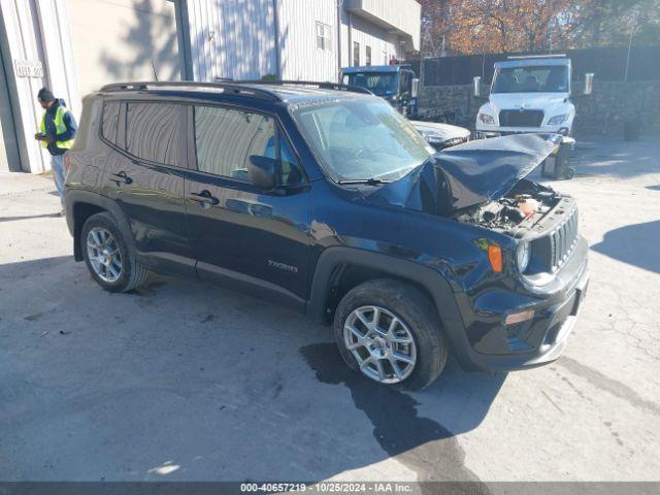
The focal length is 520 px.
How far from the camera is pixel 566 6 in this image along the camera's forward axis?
3061 cm

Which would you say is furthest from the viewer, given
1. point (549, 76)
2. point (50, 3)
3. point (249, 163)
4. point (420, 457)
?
point (549, 76)

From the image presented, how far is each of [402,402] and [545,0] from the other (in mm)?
34540

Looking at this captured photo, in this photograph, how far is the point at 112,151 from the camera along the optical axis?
455 centimetres

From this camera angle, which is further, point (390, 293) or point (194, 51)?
point (194, 51)

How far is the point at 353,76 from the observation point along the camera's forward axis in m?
14.7

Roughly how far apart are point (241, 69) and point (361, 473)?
14.7m

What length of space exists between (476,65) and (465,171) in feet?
74.4

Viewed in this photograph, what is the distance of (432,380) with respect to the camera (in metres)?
3.26

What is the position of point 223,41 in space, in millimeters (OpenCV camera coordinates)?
(-2976, -5737, 14398)

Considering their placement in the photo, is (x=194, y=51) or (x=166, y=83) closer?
(x=166, y=83)

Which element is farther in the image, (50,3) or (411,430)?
(50,3)

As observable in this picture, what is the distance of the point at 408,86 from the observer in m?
15.0

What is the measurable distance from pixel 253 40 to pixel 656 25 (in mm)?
19648

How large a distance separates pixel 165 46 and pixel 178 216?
1010 cm

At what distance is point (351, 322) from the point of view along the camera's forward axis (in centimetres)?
346

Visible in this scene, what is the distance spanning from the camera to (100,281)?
498 centimetres

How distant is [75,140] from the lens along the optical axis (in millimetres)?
4934

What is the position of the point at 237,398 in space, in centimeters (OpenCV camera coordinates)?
(-60, 98, 333)

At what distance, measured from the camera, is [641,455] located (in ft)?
9.30

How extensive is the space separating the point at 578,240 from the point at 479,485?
2117 millimetres

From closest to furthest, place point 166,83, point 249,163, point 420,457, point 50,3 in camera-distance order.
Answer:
point 420,457
point 249,163
point 166,83
point 50,3

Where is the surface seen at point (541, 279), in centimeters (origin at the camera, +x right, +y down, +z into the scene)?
(127, 19, 310)
